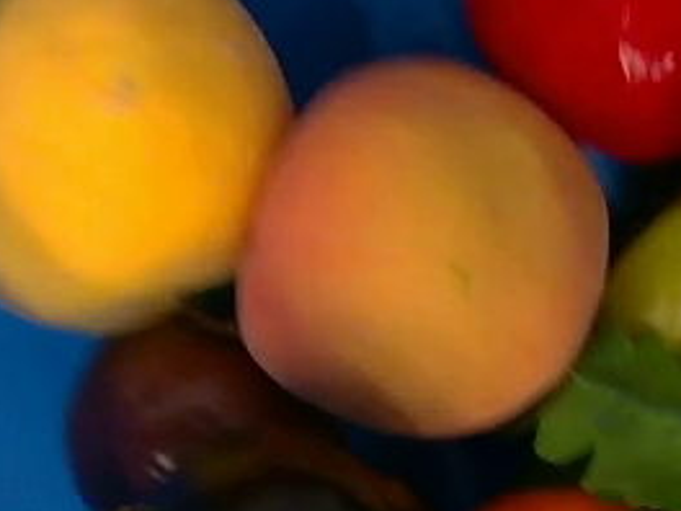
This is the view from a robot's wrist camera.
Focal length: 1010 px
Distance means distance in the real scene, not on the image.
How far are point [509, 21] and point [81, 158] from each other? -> 3.4 in.
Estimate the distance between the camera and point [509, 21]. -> 8.0 in.
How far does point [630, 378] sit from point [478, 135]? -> 2.4 in.
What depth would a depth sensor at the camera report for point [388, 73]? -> 7.9 in.
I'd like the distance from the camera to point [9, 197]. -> 7.3 in.
